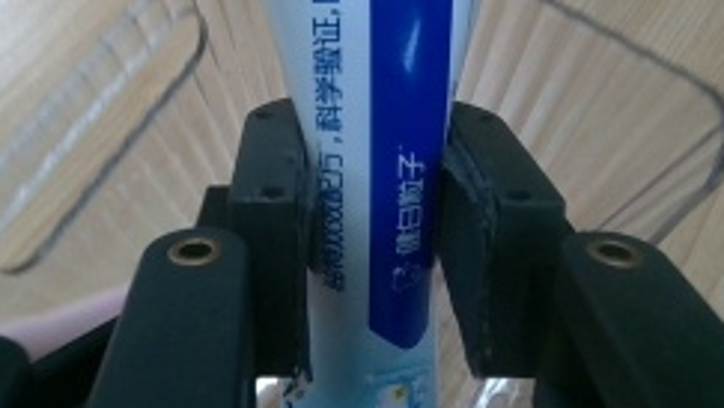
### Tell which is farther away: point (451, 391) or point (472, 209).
point (451, 391)

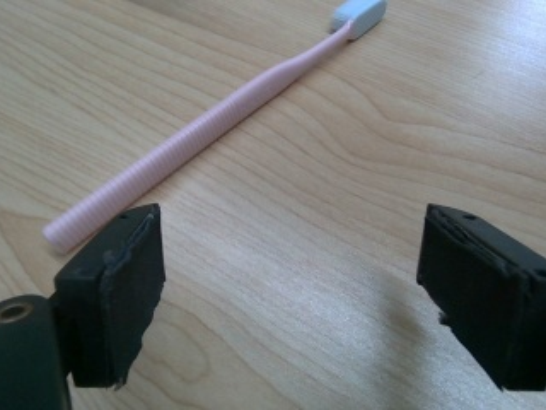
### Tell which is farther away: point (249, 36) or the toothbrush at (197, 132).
point (249, 36)

